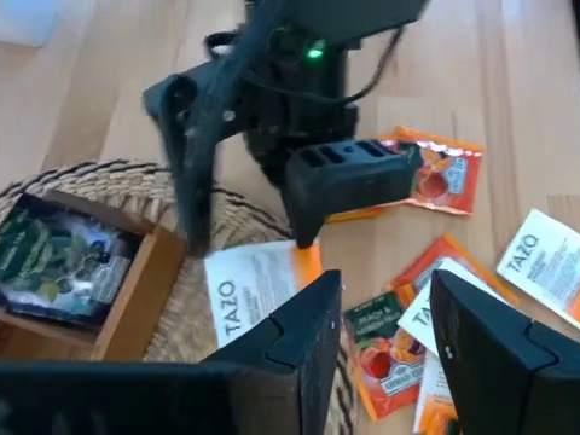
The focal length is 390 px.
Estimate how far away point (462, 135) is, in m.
0.335
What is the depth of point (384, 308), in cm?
28.8
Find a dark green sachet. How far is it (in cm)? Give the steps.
Location: (59, 261)
Edges: (29, 316), (75, 211)
Size in the image = sqrt((75 - 29)^2 + (316 - 211)^2) = 115 px
True size: about 7.1 cm
Depth = focal length * true size / size in the image = 390 * 7.1 / 115 = 24.1 cm
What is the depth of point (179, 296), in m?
0.291
